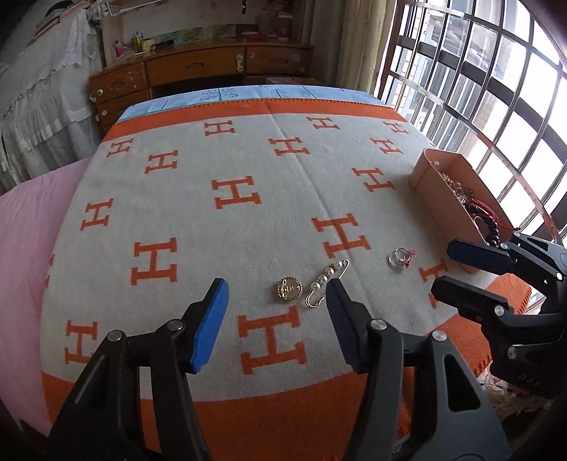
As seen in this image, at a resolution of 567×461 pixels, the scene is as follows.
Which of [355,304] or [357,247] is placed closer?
[355,304]

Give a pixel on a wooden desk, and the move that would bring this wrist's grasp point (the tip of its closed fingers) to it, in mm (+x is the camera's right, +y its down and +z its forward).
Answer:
(197, 71), offset (-389, -769, 694)

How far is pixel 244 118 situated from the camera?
0.331 m

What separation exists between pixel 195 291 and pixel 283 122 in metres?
0.288

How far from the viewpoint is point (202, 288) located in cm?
15.9

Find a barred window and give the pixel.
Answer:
(496,89)

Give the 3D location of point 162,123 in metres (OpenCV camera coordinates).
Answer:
(-0.206, -0.176, 0.321)

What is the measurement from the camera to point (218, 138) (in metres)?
0.289

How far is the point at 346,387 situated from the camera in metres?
0.117

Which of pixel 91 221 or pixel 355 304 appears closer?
pixel 355 304

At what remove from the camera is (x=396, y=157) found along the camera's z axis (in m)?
0.300

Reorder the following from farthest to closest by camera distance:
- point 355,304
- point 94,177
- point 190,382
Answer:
point 94,177 > point 190,382 > point 355,304

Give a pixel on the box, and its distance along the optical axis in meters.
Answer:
[428,177], 0.222 meters

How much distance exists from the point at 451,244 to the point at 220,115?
0.374 metres

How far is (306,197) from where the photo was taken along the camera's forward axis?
0.226m

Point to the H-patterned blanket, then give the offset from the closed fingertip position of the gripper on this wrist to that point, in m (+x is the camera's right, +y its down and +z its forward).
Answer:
(220, 227), offset (-0.053, -0.030, 0.065)

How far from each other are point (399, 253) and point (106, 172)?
38.8 centimetres

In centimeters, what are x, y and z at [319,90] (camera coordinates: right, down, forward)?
(10.4, -32.9, 46.9)

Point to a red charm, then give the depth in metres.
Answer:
(400,258), 0.187 metres

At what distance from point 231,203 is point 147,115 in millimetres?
323

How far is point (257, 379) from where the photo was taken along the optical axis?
0.120 metres

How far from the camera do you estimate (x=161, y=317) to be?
139mm

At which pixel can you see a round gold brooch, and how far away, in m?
(290,289), 0.162 m
